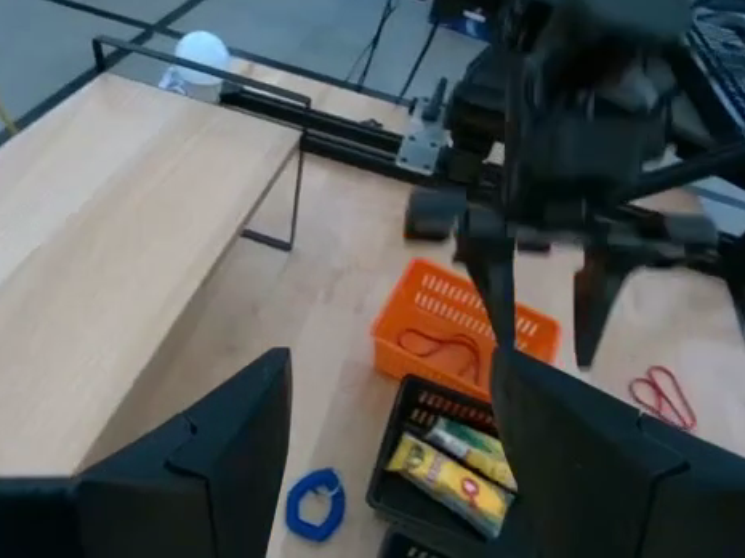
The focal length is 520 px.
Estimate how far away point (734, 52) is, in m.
0.906
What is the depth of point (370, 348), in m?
0.498
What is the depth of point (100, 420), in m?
0.263
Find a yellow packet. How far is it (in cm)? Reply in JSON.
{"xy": [475, 499], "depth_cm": 38.7}
